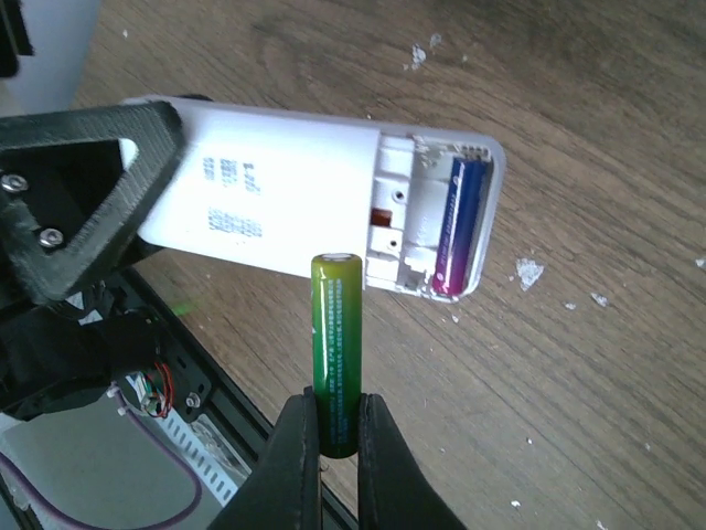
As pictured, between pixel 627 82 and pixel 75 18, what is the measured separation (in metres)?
0.57

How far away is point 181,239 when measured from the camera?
153 millimetres

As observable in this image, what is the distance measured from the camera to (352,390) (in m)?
0.09

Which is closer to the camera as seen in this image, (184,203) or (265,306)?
(184,203)

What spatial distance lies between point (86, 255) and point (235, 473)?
0.35 metres

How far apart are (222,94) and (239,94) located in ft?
0.07

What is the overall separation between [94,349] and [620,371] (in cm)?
41.5

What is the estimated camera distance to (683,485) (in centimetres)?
24.9

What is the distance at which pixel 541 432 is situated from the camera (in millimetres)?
284

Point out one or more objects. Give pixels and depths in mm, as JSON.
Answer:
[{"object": "purple battery", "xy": [458, 226], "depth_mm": 126}, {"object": "green battery", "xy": [337, 348], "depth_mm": 87}, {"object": "remote", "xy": [287, 193], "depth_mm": 134}]

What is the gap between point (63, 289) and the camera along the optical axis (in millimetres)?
156

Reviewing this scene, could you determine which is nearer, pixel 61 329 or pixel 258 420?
pixel 61 329

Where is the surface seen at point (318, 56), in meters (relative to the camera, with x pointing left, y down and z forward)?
(0.025, -0.159, 0.328)

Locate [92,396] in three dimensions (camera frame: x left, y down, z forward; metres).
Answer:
(0.233, 0.119, 0.384)

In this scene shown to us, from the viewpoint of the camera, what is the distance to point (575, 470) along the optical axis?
27.7cm

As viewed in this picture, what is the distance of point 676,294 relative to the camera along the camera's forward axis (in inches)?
9.39

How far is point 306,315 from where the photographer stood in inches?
14.41

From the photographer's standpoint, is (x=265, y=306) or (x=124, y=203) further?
(x=265, y=306)
